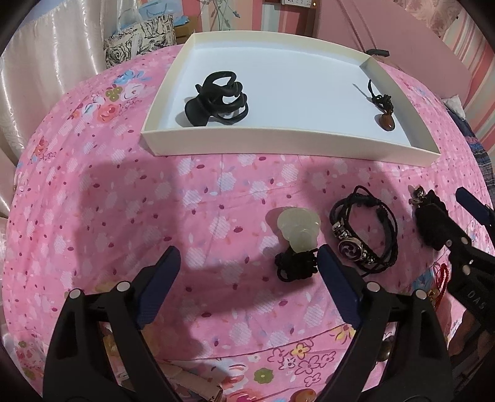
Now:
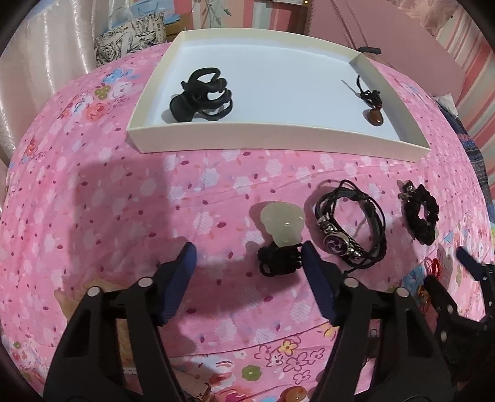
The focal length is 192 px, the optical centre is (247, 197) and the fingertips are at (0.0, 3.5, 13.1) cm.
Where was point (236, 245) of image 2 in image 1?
[252, 249]
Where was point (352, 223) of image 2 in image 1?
[366, 228]
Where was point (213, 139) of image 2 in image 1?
[229, 144]
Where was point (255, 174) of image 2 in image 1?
[271, 179]
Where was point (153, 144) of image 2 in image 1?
[168, 147]
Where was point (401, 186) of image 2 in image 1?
[412, 191]
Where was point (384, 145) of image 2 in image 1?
[396, 150]
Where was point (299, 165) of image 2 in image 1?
[314, 171]
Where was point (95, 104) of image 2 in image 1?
[106, 105]
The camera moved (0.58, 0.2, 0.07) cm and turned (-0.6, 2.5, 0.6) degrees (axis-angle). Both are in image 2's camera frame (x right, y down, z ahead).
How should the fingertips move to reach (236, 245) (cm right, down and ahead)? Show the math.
Same point in image 1: (252, 249)
Lens distortion: small
Corrected for the turn = (252, 249) rotated by (0.6, -2.5, -0.6) degrees = (244, 247)
Disparity in x = 244 - 236 = 8 px, too small to triangulate
Depth by eye ~ 12.7 cm
Right of the camera = (x - centre x) * depth / focal length = (236 - 247) * 12.7 / 192 = -0.7 cm
Down from the camera = (y - centre y) * depth / focal length = (245 - 197) * 12.7 / 192 = 3.2 cm
Offset = (right, down, depth) - fingertips = (-0.7, 3.2, 12.7) - (0.0, 3.5, 13.1) = (-0.7, -0.3, -0.4) cm
Would the fingertips close on that exact spot? yes
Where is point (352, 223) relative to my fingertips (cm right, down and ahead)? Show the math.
Same point in image 1: (366, 228)
Lens distortion: too large to triangulate
Depth by eye ~ 13.8 cm
Right of the camera ~ 8.6 cm
Down from the camera ~ 2.1 cm
Offset = (right, down, depth) - fingertips = (8.6, 2.1, 13.8) - (0.0, 3.5, 13.1) = (8.6, -1.4, 0.7) cm
Would the fingertips close on that exact spot? no
